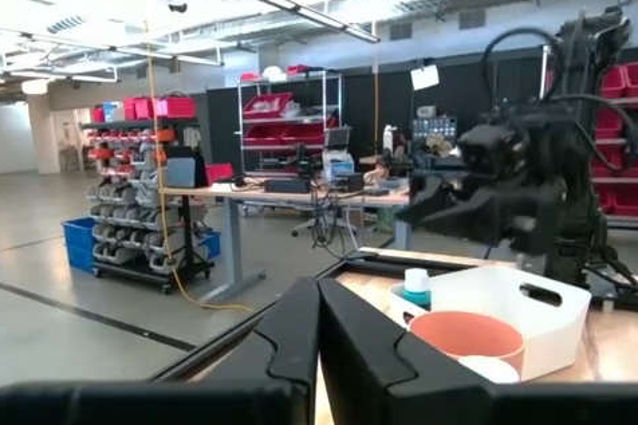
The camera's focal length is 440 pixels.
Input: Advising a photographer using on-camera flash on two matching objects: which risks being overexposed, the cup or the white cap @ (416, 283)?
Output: The cup
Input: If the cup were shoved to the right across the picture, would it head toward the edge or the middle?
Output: The edge
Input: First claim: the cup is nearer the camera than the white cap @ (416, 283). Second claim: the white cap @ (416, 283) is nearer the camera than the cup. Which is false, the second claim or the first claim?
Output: The second claim
